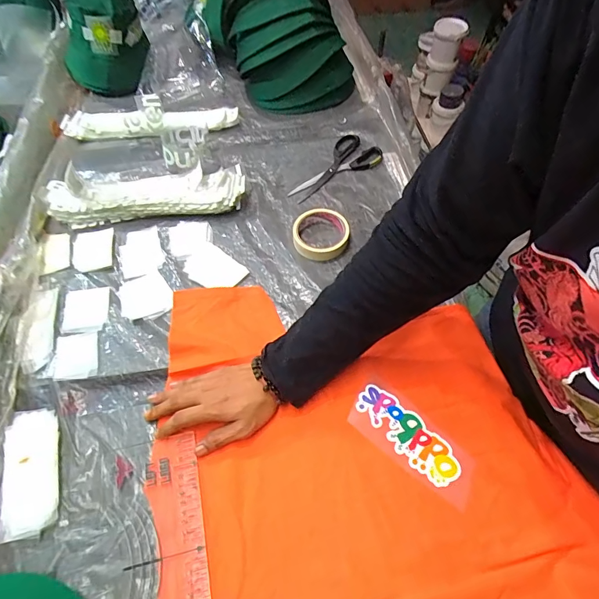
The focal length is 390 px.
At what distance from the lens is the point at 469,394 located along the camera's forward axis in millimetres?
512

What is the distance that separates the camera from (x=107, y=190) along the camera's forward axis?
0.719 meters

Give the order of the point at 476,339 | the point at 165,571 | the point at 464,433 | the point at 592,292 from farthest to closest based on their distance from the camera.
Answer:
the point at 476,339
the point at 464,433
the point at 165,571
the point at 592,292

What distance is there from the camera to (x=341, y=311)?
0.443 meters

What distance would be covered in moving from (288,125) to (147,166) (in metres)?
0.303

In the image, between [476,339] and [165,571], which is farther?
[476,339]

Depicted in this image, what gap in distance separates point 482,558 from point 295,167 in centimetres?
66.8

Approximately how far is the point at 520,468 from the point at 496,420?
0.188ft

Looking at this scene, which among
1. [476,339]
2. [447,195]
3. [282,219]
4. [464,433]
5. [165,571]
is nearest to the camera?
[447,195]

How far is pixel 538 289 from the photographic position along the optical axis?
0.332 metres

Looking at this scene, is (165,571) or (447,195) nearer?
(447,195)

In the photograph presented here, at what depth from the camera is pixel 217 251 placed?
0.656 meters

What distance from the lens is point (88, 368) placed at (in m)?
0.553

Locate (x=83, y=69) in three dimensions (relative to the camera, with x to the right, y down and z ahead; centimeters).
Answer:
(-49.7, -52.9, 90.1)

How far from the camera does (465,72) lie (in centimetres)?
177.4

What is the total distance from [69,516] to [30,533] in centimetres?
4.1

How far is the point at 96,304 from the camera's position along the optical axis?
0.606 meters

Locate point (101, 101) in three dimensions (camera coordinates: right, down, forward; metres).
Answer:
(-0.454, -0.453, 0.897)

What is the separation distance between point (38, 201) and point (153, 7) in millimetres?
685

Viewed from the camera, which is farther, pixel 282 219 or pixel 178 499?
pixel 282 219

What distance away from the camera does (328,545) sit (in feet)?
1.445

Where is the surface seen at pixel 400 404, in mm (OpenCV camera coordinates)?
(130, 136, 507)

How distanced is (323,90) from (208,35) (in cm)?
32.7
